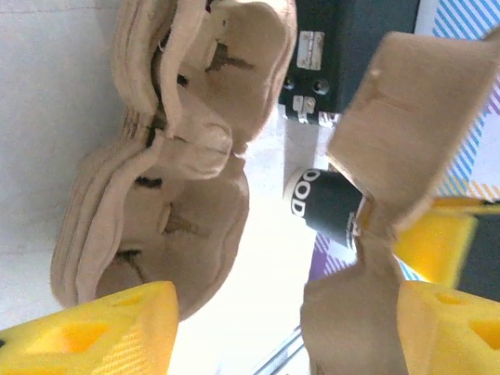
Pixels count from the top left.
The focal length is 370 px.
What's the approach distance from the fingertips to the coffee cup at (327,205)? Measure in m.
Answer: 0.251 m.
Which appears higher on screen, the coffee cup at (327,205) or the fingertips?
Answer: The coffee cup at (327,205).
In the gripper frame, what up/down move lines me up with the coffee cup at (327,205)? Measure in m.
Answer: 0.133 m down.
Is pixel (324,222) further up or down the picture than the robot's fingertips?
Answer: Up.
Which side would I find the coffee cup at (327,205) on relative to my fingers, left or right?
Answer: Right.
